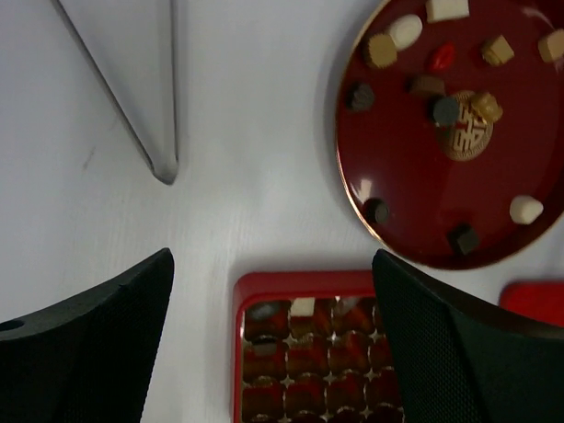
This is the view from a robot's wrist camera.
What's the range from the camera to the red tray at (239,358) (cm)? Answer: ~31.7 cm
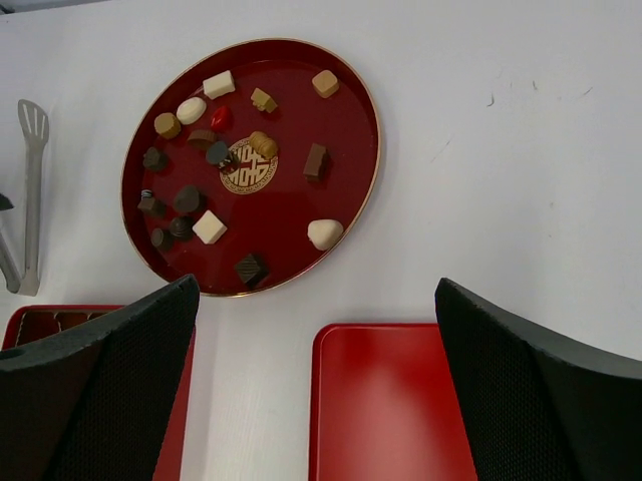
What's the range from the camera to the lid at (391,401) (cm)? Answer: ~33.2 cm
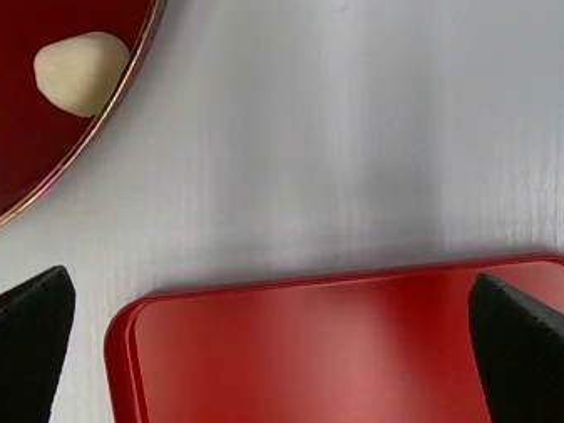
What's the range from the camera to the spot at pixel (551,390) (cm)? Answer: ~10.7 cm
